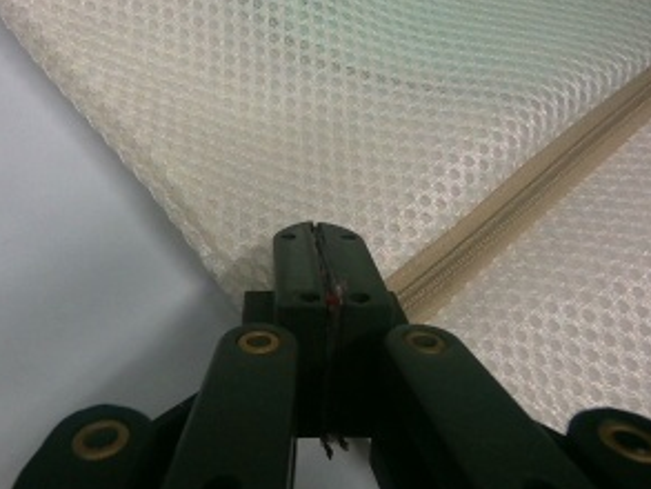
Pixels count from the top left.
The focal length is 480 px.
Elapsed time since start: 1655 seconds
> the depth at pixel x=527, y=221? No need to be exact.
127 mm
> How far is the zipper at x=552, y=161 to pixel x=161, y=141? No need to be exact.
105 mm
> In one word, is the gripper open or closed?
Closed
> Find the depth of the zipper at x=552, y=161. No need to be exact.
139 mm
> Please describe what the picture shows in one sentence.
The picture shows a dark robotic gripper positioned over a pale mesh item with a tan zipper, which rests on a plain light surface.
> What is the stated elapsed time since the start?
1655 seconds
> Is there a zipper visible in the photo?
Yes, a zipper is visible in the photo.
